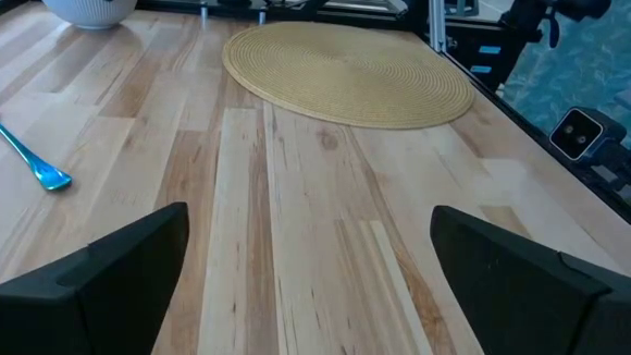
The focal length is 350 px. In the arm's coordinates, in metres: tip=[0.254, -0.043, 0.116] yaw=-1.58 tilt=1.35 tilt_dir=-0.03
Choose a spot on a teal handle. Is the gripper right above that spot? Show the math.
Teal handle: pixel (10, 136)
Spot straight below the gripper: below the picture
Error right in the picture ≈ -0.254 m
Error up in the picture ≈ 0.197 m
Picture right, in the arm's axes = (cos(yaw), sin(yaw)) = (cos(-1.58), sin(-1.58)) = (-0.009, -1.000)
Picture up, in the arm's axes = (-sin(yaw), cos(yaw)) = (1.000, -0.009)
Move = error right * picture right + error up * picture up = -0.254 * (-0.009, -1.000) + 0.197 * (1.000, -0.009) = (0.199, 0.252) m
Target = tip + move = (0.254, -0.043) + (0.199, 0.252) = (0.453, 0.209) m
Distance to move = sqrt(0.199^2 + 0.252^2) = 0.321 m
Lined up (within 0.02 m)? 0.321 >= 0.02, so no
